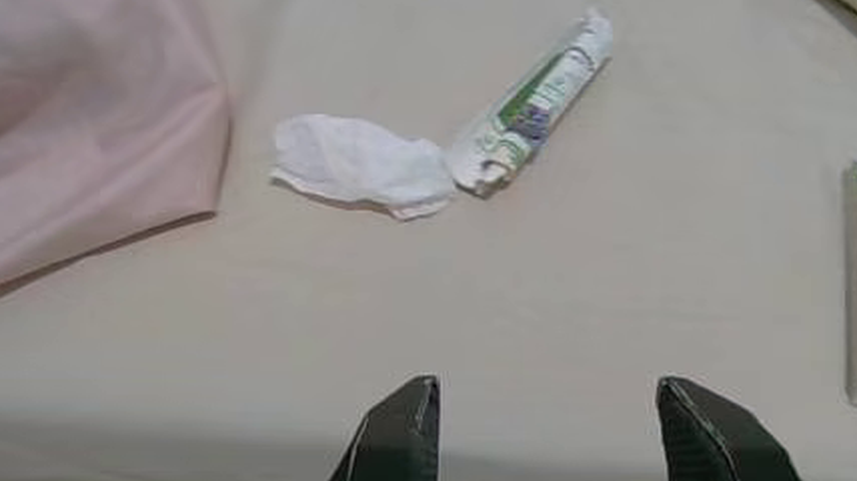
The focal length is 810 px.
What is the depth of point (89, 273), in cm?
38.7
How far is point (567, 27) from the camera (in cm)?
51.5
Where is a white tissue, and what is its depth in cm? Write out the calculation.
Pixel: (349, 161)
Endpoints: (275, 141), (453, 189)
Apparent span = √((453 − 275)² + (189 − 141)²) = 184 px
Actual span ≈ 10.0 cm
Depth = focal length × actual span / apparent span = 810 × 10.0 / 184 = 44.0 cm
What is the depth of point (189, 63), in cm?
39.4
